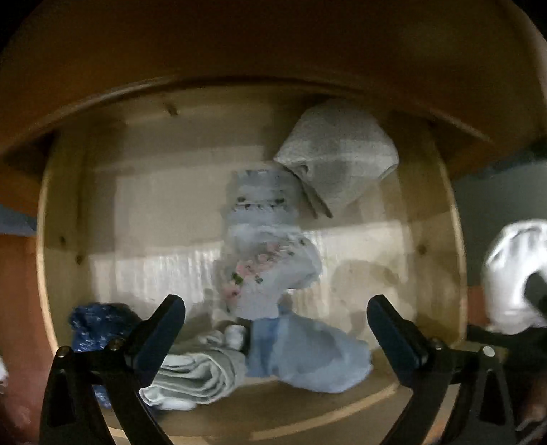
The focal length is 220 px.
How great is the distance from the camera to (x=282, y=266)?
13.6cm

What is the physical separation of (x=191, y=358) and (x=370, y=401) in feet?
0.446

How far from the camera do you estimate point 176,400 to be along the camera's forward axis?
0.097m

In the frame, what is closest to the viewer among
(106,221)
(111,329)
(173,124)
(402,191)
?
(111,329)

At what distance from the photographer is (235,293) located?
12.2cm

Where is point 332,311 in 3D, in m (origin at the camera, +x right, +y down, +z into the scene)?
(0.056, 0.084, 0.192)

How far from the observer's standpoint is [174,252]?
17.6 centimetres

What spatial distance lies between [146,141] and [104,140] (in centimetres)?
5.7

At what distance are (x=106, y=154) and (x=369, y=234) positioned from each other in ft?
0.963

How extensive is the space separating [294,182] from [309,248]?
64mm

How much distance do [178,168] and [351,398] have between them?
248 millimetres

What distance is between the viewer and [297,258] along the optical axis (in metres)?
0.147

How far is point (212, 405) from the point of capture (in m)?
0.130

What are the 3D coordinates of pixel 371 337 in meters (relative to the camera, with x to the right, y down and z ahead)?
(0.103, 0.121, 0.193)

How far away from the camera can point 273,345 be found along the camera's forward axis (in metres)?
0.134

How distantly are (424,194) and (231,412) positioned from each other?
0.926 ft

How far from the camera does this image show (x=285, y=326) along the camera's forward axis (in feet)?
0.466

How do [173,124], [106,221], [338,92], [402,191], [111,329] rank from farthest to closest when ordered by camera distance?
[402,191], [173,124], [106,221], [111,329], [338,92]

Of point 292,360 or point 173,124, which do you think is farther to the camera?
point 173,124

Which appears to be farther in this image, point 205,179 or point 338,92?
point 205,179

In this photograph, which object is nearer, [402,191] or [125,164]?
[125,164]

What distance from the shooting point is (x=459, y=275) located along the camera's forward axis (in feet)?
0.520

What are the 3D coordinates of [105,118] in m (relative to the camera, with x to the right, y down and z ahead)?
(-0.181, -0.114, 0.166)
